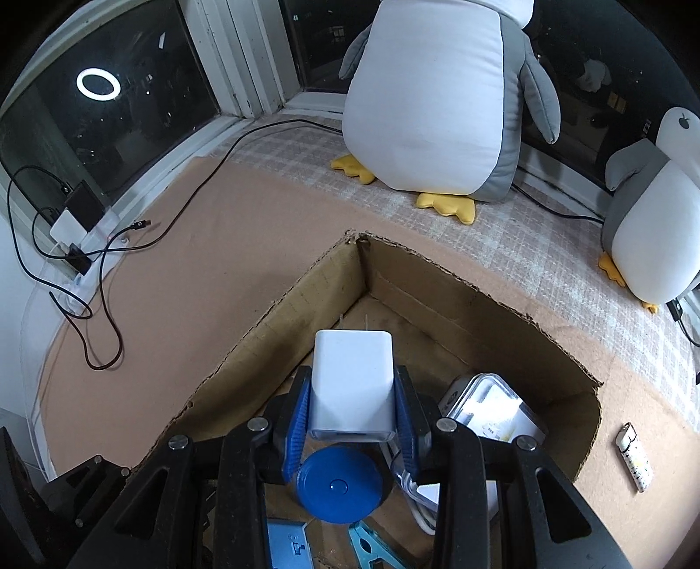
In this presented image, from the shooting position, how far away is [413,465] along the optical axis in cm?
6.7

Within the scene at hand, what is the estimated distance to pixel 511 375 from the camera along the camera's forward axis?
0.138 metres

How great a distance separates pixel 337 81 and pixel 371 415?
0.461m

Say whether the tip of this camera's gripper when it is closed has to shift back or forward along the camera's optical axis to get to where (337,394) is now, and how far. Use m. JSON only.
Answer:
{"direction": "back", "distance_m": 0.026}

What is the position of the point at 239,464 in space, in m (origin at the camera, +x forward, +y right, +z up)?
(0.058, -0.029, -0.042)

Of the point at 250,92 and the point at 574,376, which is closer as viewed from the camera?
the point at 574,376

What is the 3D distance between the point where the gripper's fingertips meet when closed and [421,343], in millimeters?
62

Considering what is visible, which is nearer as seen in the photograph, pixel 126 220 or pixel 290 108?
pixel 126 220

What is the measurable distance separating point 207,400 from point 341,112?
41.0cm

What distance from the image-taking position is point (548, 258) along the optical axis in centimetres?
19.7

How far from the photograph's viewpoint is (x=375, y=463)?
0.438ft

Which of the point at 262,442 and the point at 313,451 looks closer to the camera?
the point at 262,442

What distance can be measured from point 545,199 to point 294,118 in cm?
38.4

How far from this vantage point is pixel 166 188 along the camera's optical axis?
0.320 m

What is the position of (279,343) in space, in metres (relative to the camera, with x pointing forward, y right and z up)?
(0.147, -0.040, -0.022)

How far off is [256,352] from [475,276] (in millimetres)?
167

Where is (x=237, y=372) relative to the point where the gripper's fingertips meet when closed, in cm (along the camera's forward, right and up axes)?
(0.1, -6.1, 0.0)

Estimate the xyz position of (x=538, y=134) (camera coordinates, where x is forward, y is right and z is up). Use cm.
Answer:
(22.2, 22.9, 20.8)

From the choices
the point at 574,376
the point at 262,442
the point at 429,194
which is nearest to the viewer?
the point at 262,442

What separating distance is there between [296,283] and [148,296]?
211 millimetres

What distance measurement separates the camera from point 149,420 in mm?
169

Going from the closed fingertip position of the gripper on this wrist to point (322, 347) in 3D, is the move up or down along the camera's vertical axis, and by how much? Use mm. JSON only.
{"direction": "up", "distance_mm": 18}

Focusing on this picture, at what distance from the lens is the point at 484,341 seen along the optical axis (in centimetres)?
13.9

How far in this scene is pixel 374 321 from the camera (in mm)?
182

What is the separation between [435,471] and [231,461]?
0.184 ft

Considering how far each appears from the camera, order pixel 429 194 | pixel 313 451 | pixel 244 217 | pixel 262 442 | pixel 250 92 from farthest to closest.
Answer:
pixel 250 92
pixel 244 217
pixel 429 194
pixel 313 451
pixel 262 442

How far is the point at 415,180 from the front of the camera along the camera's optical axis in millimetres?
215
